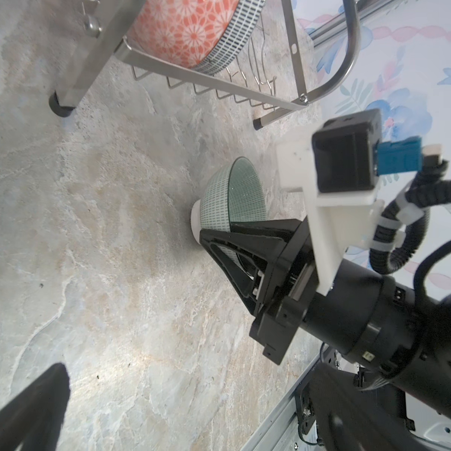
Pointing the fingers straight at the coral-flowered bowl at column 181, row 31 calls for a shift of 0.5 cm left and 11.9 cm up.
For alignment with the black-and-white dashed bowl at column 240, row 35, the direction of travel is right.
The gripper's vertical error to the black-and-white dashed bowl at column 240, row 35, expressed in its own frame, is 12.1 cm up.
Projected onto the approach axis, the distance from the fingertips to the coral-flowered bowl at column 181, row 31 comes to 12.1 cm.
